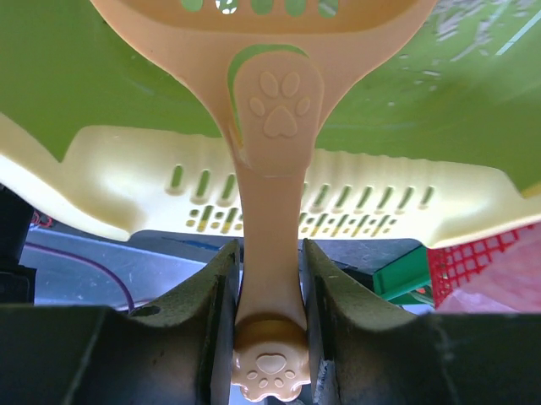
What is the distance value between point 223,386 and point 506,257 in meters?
0.196

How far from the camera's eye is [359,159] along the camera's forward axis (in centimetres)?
16.8

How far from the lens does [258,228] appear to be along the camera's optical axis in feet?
0.353

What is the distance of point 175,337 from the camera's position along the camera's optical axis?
0.143ft

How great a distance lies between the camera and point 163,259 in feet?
1.545

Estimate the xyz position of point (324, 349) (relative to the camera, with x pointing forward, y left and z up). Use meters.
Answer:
(0.083, -0.012, -0.037)

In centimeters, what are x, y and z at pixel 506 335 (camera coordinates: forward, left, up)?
(3.3, -2.3, -1.3)

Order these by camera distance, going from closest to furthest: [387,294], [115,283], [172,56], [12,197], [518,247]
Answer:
[172,56] → [518,247] → [12,197] → [115,283] → [387,294]

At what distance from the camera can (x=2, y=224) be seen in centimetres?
25.6

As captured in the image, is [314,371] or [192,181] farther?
[192,181]

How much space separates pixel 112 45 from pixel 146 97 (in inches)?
1.30

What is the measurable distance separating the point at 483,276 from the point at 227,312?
0.185 metres

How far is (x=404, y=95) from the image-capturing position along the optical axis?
225mm

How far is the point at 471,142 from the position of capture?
0.207 meters

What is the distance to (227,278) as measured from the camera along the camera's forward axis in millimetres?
99

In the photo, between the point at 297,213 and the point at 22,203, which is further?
the point at 22,203

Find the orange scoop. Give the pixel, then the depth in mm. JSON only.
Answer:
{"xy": [269, 202], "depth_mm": 104}

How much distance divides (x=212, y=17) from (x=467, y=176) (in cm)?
15.7
